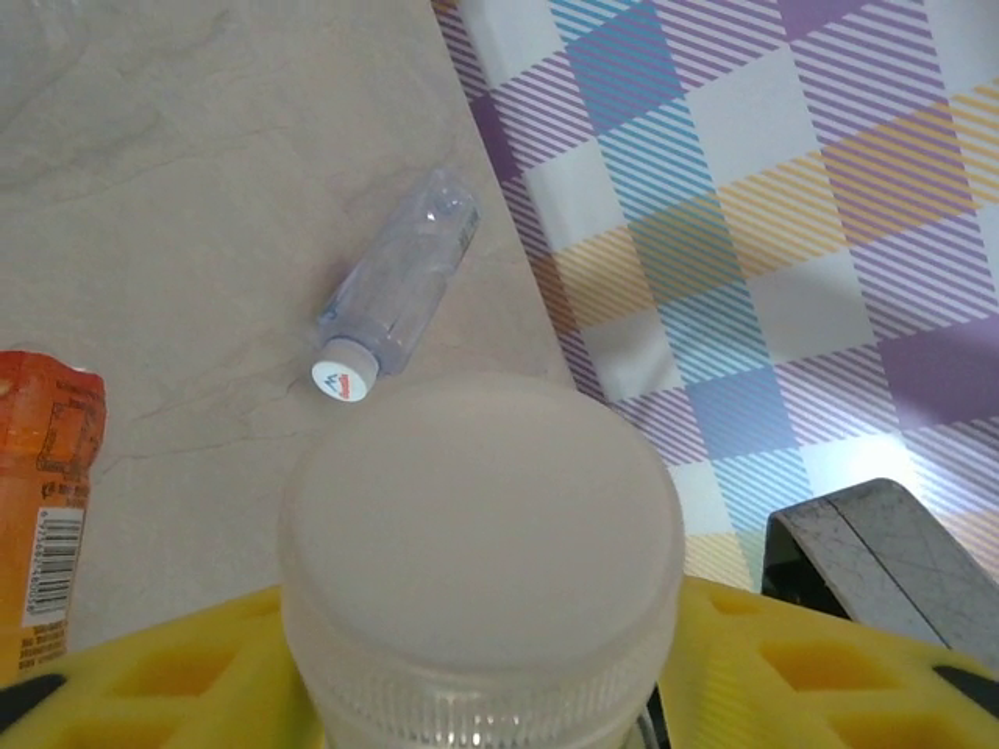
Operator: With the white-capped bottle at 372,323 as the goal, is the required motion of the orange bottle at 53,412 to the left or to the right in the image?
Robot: Right.
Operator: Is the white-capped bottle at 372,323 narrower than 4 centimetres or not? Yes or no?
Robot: No.
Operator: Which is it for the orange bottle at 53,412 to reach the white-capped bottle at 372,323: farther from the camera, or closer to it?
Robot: Farther.
